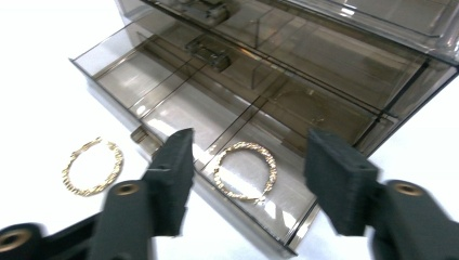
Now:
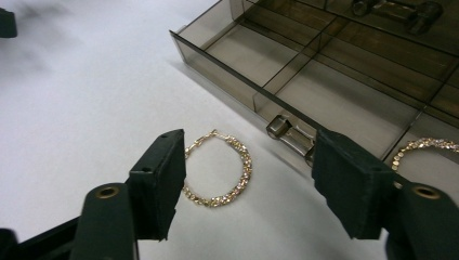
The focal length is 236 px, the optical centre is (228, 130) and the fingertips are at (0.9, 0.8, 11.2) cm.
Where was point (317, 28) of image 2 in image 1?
[183, 60]
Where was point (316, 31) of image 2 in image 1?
[183, 62]
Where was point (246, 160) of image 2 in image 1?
[118, 159]
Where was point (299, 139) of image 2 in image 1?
[150, 144]
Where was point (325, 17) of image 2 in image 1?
[185, 54]
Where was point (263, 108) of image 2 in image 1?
[134, 122]
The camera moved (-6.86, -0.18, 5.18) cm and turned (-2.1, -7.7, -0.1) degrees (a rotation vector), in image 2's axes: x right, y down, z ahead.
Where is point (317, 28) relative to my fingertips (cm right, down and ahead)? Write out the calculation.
Match in image 1: (183, 60)
Lens distortion: small
Without the rotation = (183, 60) rotated by (2.1, 7.7, 0.1) degrees = (215, 52)
Parallax in x = 215 - 317 = -102 px
Pixels from centre = 215 - 228 = -13 px
Depth = (focal length × move right - pixels from centre × move ahead) / parallax = (236 × (-6.86) - (-13) × 5.18) / (-102) = (-1618.96 - (-67.34)) / (-102) = -1551.62 / (-102) = 15.2 cm
Right of the camera = (x - centre x) × depth / focal length = (317 - 228) × 15.2 / 236 = 5.7 cm
Down from the camera = (y - centre y) × depth / focal length = (28 - 130) × 15.2 / 236 = -6.6 cm
Offset = (right, down, depth) - fingertips = (5.7, -6.6, 15.2) - (0.9, 0.8, 11.2) = (4.8, -7.4, 4.0) cm
Would closing now pinch that exact spot? no
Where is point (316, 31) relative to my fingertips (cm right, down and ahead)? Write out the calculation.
Match in image 1: (183, 62)
Lens distortion: small
Without the rotation = (183, 62) rotated by (2.1, 7.7, 0.1) degrees = (215, 54)
Parallax in x = 215 - 316 = -101 px
Pixels from centre = 215 - 228 = -13 px
Depth = (focal length × move right - pixels from centre × move ahead) / parallax = (236 × (-6.86) - (-13) × 5.18) / (-101) = (-1618.96 - (-67.34)) / (-101) = -1551.62 / (-101) = 15.4 cm
Right of the camera = (x - centre x) × depth / focal length = (316 - 228) × 15.4 / 236 = 5.7 cm
Down from the camera = (y - centre y) × depth / focal length = (31 - 130) × 15.4 / 236 = -6.5 cm
Offset = (right, down, depth) - fingertips = (5.7, -6.5, 15.4) - (0.9, 0.8, 11.2) = (4.8, -7.3, 4.2) cm
Would closing now pinch that exact spot? no
